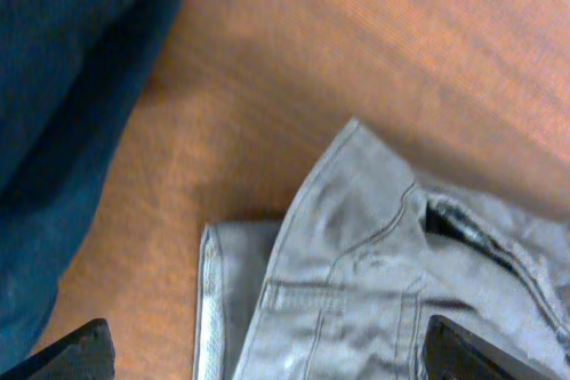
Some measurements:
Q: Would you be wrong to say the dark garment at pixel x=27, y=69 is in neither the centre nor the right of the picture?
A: No
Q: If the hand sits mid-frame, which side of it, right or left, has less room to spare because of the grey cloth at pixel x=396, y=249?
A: Right
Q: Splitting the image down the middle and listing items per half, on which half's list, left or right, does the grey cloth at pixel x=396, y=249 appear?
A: Right
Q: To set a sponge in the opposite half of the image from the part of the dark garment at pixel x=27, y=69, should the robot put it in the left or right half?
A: Right
